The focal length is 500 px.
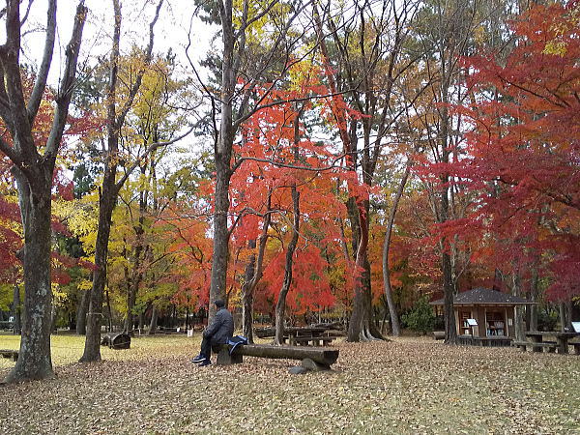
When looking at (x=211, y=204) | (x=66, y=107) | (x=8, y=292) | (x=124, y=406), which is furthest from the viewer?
(x=8, y=292)

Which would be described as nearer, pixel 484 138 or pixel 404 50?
pixel 484 138

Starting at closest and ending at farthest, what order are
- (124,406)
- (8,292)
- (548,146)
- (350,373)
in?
(124,406)
(350,373)
(548,146)
(8,292)

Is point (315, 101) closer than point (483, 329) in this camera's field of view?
Yes

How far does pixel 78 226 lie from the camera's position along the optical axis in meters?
20.8

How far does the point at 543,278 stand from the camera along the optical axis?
2892 centimetres

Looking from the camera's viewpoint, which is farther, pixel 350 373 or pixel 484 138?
pixel 484 138

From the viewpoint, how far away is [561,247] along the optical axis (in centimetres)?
1105

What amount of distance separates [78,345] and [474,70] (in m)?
17.7

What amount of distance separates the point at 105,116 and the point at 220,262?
505 centimetres

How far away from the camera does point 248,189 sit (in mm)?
14602

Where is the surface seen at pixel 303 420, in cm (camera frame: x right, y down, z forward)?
(14, 216, 534)

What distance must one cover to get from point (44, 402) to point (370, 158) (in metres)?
13.6

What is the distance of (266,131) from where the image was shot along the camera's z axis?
48.5 feet

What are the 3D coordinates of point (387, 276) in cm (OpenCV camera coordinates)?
(433, 265, 2230)

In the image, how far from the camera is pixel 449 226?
11969 millimetres

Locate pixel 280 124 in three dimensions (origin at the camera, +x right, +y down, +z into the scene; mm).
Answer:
(-276, -2808, 15055)

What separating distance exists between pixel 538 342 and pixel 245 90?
34.8ft

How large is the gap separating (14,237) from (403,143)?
46.3 ft

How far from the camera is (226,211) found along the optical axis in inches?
402

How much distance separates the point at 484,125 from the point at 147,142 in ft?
48.4

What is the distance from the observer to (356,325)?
58.4 ft

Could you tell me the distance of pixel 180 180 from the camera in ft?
84.7
